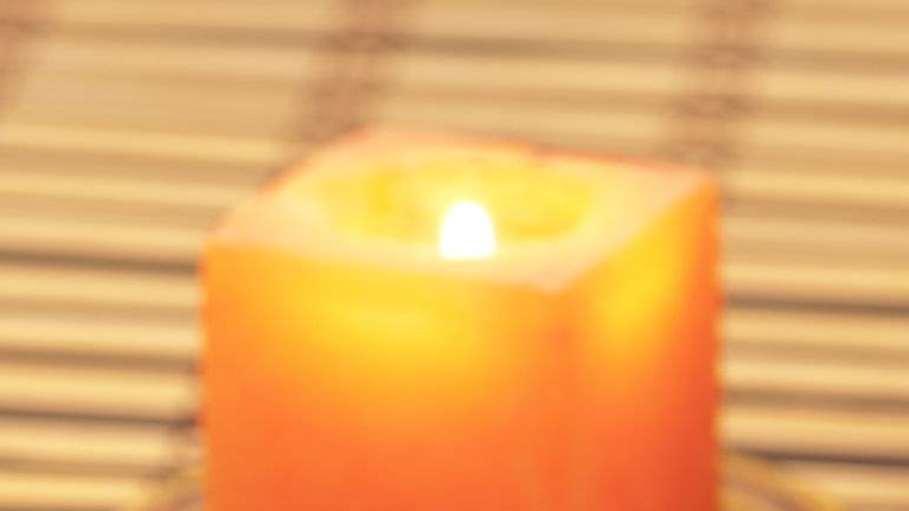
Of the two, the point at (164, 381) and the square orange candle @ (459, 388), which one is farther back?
The more distant is the point at (164, 381).
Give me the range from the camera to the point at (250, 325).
The camera is 0.555m from the point at (250, 325).
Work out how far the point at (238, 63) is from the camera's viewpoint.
That's 0.748m.
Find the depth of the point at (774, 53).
I'd estimate 0.749m.
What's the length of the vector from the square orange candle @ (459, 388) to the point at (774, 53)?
About 0.215m.
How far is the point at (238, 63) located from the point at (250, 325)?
Roughly 0.203m in a straight line.
